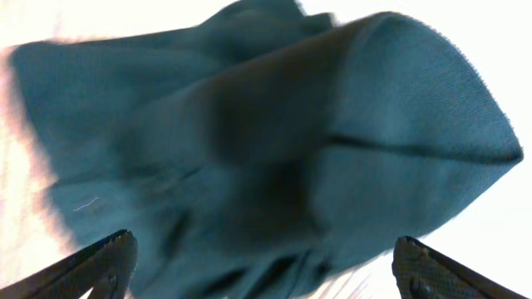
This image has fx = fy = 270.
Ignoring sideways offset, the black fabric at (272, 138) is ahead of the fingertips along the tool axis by 0.097 metres.
